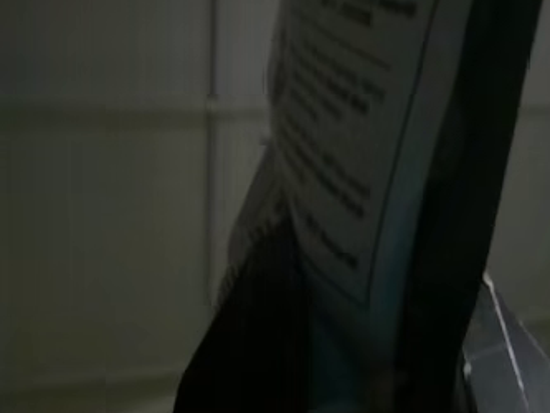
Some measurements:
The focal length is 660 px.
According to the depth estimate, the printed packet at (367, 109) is 2.6 inches from the camera.
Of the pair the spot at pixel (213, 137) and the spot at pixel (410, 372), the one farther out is the spot at pixel (213, 137).
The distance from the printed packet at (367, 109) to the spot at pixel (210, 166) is 12.8 inches.
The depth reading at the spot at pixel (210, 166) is 15.3 inches.
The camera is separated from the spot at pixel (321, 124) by 3.0 inches.
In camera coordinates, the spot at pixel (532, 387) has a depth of 2.7 inches.
